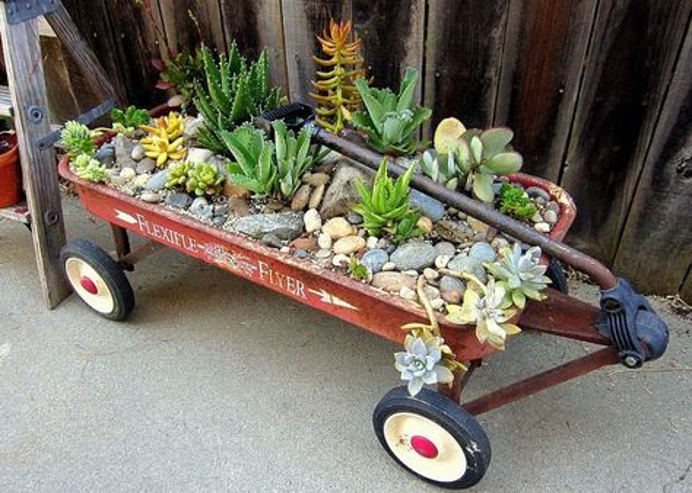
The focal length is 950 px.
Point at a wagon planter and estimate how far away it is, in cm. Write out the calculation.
Location: (380, 311)
Edges: (60, 171), (656, 355)
Size in the image = √((656 − 60)² + (355 − 171)²) = 624 px
Real size ≈ 105.9 cm
Depth = focal length × real size ÷ size in the image = 950 × 105.9 ÷ 624 = 161.2 cm
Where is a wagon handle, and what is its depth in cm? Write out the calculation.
Location: (447, 196)
Edges: (269, 111), (616, 280)
Size in the image = √((616 − 269)² + (280 − 111)²) = 386 px
Real size ≈ 63.0 cm
Depth = focal length × real size ÷ size in the image = 950 × 63.0 ÷ 386 = 155.1 cm
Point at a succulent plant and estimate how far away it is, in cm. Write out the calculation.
Location: (337, 76)
Edges: (333, 132), (342, 22)
Size in the image = √((342 − 333)² + (132 − 22)²) = 110 px
Real size ≈ 21.3 cm
Depth = focal length × real size ÷ size in the image = 950 × 21.3 ÷ 110 = 184.0 cm
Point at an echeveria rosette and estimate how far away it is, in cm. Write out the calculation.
Location: (485, 314)
Edges: (464, 296), (513, 334)
Size in the image = √((513 − 464)² + (334 − 296)²) = 62 px
Real size ≈ 9.4 cm
Depth = focal length × real size ÷ size in the image = 950 × 9.4 ÷ 62 = 144.0 cm
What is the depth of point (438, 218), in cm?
167.6
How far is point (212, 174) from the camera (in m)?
1.756
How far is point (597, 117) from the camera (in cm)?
189.6
